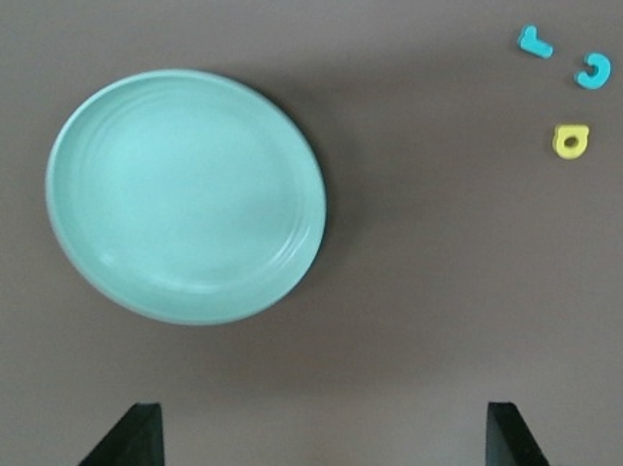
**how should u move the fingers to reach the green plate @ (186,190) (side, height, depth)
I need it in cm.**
Left: 12.3 cm, then up: 5.0 cm, then forward: 26.3 cm

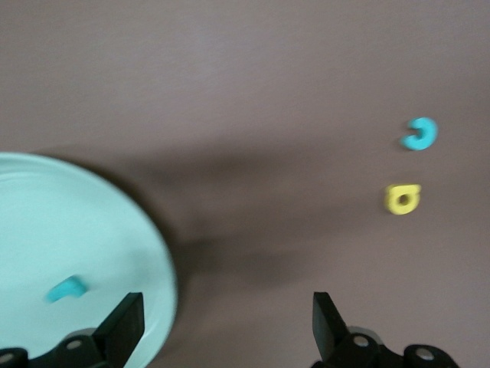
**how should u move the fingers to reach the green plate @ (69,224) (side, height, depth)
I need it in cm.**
Left: 12.0 cm, then up: 3.1 cm, then forward: 5.4 cm

